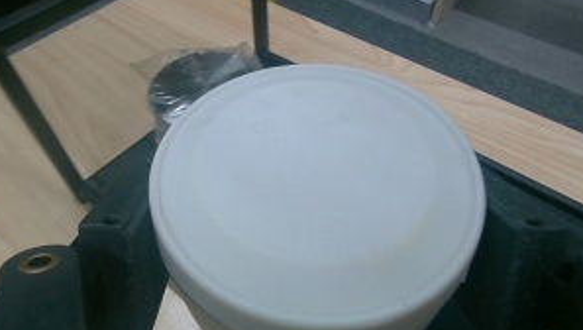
From where the picture was taken, the point at (148, 266) is about 7.5 cm away.
The estimated distance from the point at (148, 287) to the point at (55, 0) is 19.7 cm.
The image puts the point at (148, 287) at a depth of 7.5 cm.
The camera is separated from the point at (22, 134) by 35.0 cm.
In camera coordinates, the point at (550, 274) has a depth of 7.3 cm.
